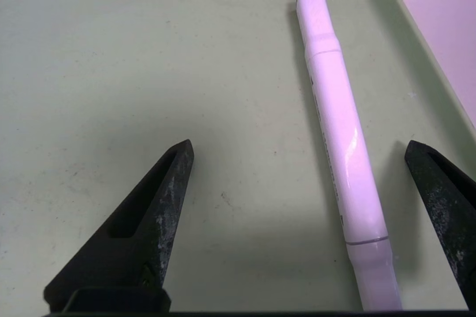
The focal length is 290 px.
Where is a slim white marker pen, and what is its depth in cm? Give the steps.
Position in the image: (343, 149)
Edge pixels: (328, 159), (367, 150)
Apparent size = √((367 − 328)² + (159 − 150)²) = 40 px
Real size ≈ 1.5 cm
Distance = focal length × real size / apparent size = 290 × 1.5 / 40 = 10.9 cm
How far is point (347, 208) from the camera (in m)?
0.108
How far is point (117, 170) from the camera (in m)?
0.122
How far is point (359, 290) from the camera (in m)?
0.107
